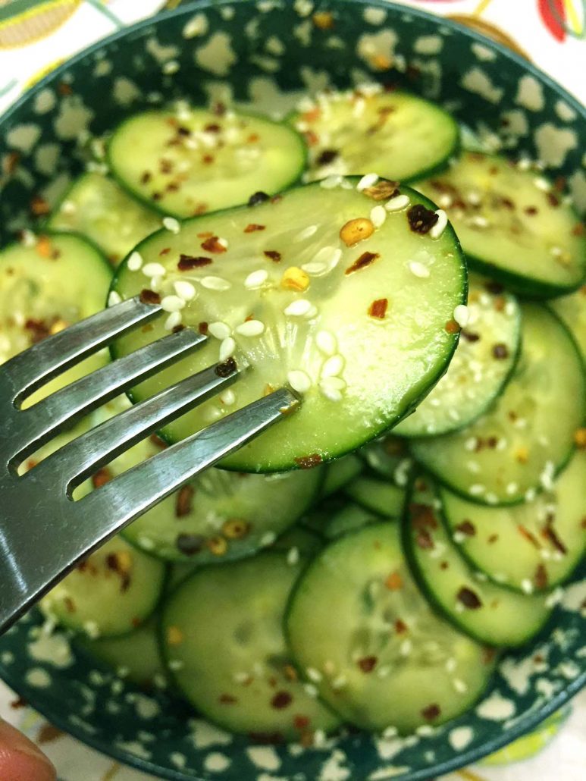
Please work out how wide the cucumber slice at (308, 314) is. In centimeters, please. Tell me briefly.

About 5.3 cm, judging by the image.

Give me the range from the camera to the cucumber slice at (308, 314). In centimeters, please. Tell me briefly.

16.0 cm, roughly.

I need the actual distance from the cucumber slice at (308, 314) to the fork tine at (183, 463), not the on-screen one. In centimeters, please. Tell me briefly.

Roughly 3.0 cm in a straight line.

